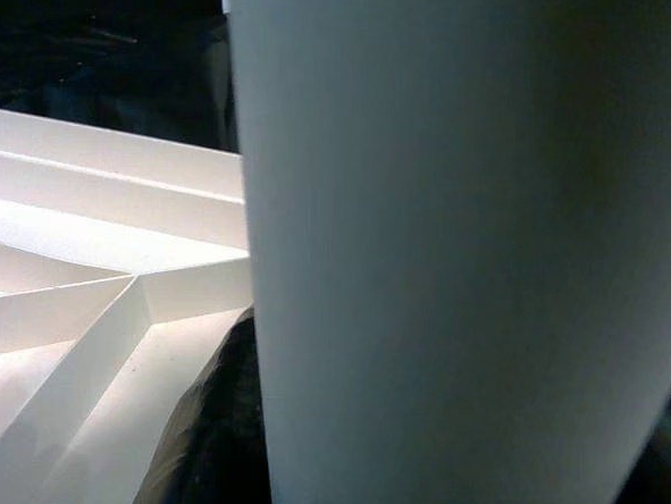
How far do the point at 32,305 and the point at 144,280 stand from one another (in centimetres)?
4.1

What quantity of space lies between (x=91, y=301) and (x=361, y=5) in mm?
181

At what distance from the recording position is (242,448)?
0.061 metres

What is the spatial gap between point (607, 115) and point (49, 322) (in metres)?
0.200

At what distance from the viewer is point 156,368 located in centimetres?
18.2

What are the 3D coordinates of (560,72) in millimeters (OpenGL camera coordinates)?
(20, 16, -39)

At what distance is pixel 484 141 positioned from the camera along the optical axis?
0.135 feet

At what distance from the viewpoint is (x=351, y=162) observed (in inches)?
1.72

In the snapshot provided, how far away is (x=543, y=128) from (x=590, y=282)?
1.8cm

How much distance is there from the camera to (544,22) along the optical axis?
3.7cm

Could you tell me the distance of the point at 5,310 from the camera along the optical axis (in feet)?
0.575

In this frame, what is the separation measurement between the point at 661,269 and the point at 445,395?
0.092 ft

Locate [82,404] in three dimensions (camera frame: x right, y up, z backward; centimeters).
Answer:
(-8.8, -5.3, -16.2)

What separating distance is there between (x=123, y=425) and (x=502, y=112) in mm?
168

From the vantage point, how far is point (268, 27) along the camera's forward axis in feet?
0.135

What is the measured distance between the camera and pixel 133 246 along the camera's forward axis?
0.224 meters

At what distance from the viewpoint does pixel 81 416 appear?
0.161 meters

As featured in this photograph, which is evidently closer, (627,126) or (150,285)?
(627,126)

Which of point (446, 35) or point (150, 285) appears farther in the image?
point (150, 285)

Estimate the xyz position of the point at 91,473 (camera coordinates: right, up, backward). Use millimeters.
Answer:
(-77, -70, -148)

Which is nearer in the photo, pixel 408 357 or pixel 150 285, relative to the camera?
pixel 408 357
